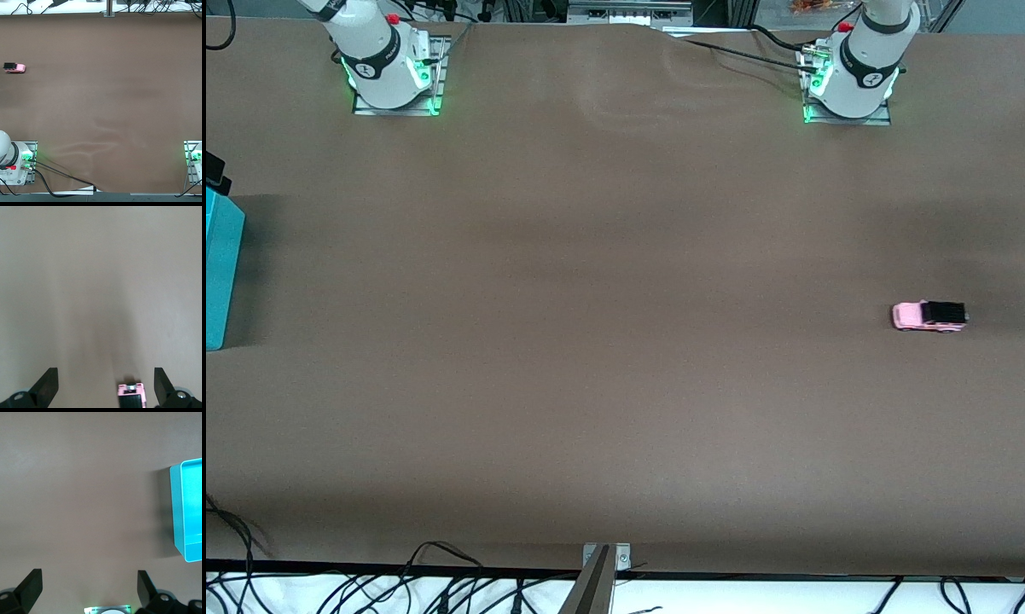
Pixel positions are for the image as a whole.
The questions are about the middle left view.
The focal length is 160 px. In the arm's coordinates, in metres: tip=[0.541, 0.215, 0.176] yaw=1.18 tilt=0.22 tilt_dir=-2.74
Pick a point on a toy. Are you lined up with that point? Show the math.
Toy: at (131, 396)
Where the gripper would land: (125, 344)
Error right in the picture ~ 0.013 m
Error up in the picture ~ -0.094 m
Picture right, in the arm's axes = (cos(yaw), sin(yaw)) = (cos(1.18), sin(1.18)) = (0.381, 0.925)
Picture up, in the arm's axes = (-sin(yaw), cos(yaw)) = (-0.925, 0.381)
Move = error right * picture right + error up * picture up = 0.013 * (0.381, 0.925) + (-0.094) * (-0.925, 0.381) = (0.092, -0.024) m
Target = tip + move = (0.541, 0.215) + (0.092, -0.024) = (0.633, 0.191) m
Distance to move = sqrt(0.092**2 + (-0.024)**2) = 0.095 m
Lined up (within 0.02 m)? 0.095 >= 0.02, so no
